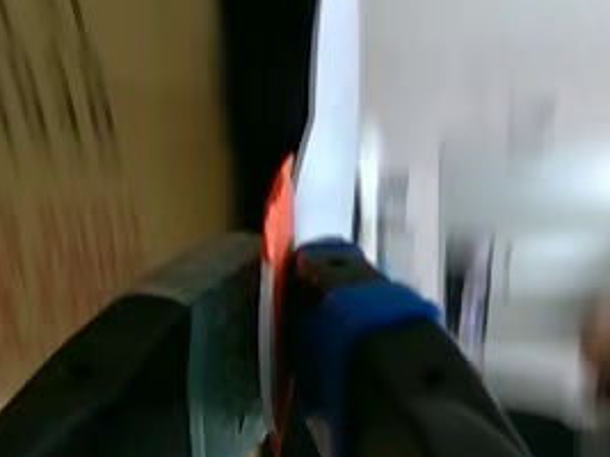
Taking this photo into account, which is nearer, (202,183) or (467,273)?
(202,183)

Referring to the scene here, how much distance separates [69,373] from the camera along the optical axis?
0.086 meters

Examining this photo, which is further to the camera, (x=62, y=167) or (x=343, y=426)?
(x=62, y=167)

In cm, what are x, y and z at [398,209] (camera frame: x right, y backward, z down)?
(26.2, -247.7, -5.3)

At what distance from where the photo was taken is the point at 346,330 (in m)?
0.098

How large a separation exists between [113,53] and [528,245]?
2.700 m

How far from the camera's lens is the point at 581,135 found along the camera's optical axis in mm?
2379

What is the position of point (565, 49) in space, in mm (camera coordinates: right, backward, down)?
(677, -2288, -466)

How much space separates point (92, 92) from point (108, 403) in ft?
0.191

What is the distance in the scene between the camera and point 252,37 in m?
0.127

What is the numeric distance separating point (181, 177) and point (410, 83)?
2392 mm

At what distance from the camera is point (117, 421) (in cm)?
8.2

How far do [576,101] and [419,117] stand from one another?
42.9 cm

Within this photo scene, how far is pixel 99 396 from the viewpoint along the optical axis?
0.268 feet

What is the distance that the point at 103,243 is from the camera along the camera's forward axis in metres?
0.142

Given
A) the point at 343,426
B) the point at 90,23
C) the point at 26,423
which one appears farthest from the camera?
the point at 90,23

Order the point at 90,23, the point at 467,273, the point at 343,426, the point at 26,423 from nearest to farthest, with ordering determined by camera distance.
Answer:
the point at 26,423 → the point at 343,426 → the point at 90,23 → the point at 467,273

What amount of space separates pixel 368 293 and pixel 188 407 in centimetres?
2.4

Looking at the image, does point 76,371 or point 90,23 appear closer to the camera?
point 76,371

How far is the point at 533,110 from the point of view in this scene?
2.407 meters

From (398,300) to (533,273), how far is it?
108.83 inches

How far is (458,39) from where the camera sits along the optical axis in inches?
90.41

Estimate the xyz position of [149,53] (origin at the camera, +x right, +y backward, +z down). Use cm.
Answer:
(-2.1, -12.2, -2.3)
